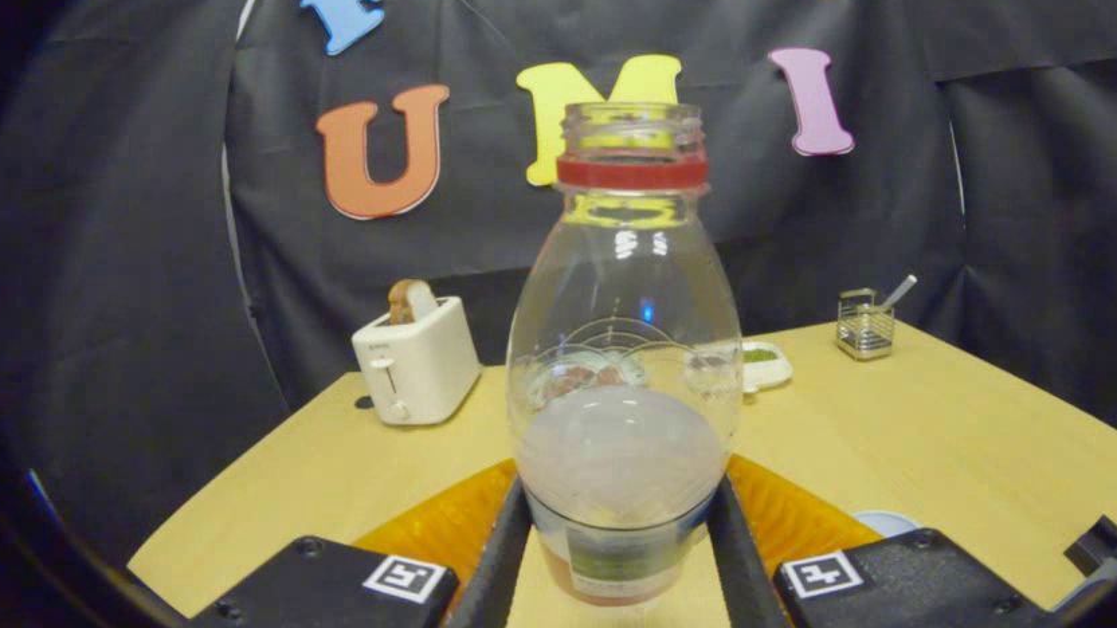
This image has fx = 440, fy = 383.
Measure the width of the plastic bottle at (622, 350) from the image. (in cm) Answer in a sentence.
My estimate is 5.5 cm.
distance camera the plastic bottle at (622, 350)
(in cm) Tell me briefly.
Estimated at 8.9 cm.
